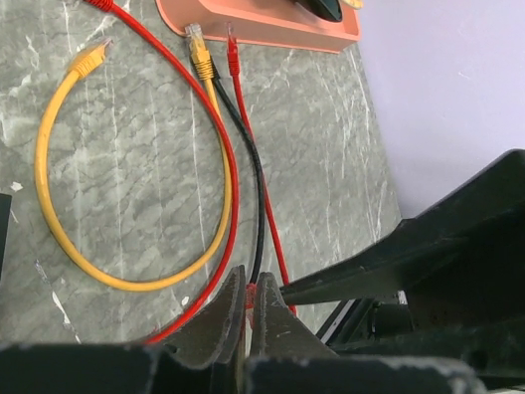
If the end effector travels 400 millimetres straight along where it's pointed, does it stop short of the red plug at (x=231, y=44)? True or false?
false

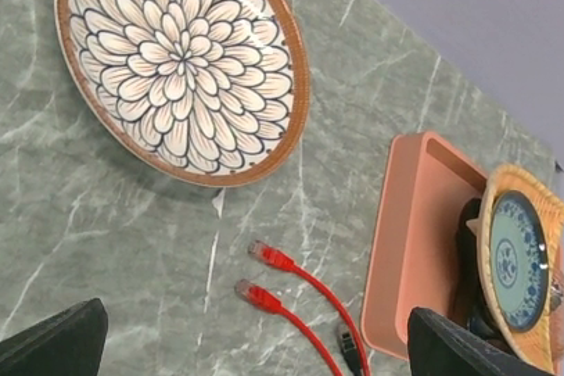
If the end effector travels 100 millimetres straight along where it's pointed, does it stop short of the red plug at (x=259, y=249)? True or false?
true

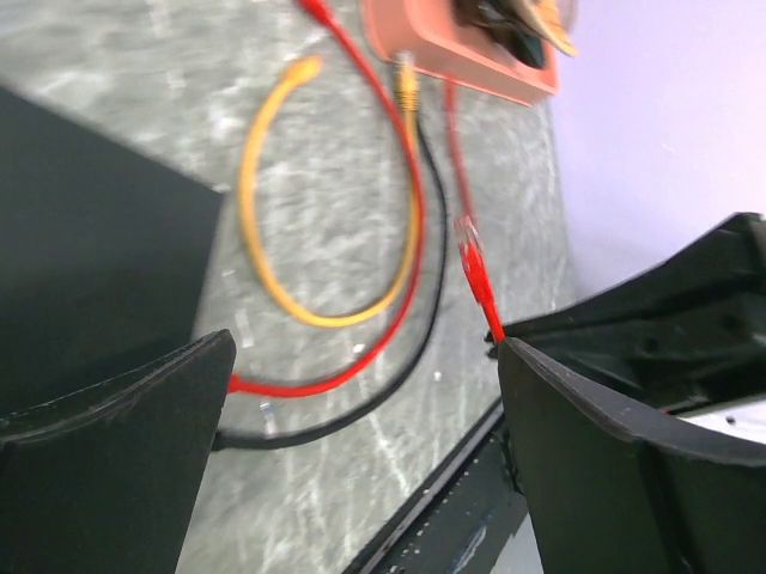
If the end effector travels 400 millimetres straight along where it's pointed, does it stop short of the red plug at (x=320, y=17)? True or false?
false

